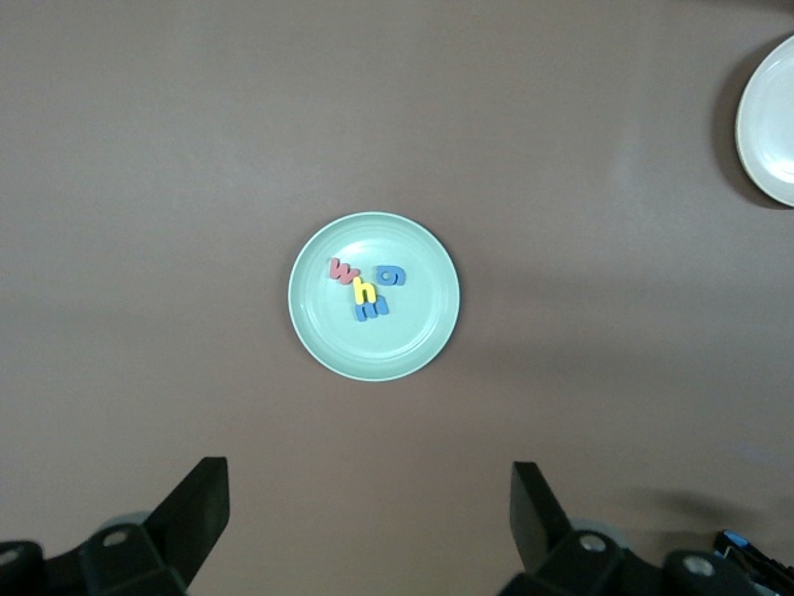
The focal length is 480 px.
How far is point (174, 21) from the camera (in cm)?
53.7
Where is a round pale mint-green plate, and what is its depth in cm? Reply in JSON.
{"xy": [381, 347], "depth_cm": 58.7}
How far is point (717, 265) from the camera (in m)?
0.59
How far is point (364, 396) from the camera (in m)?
0.60
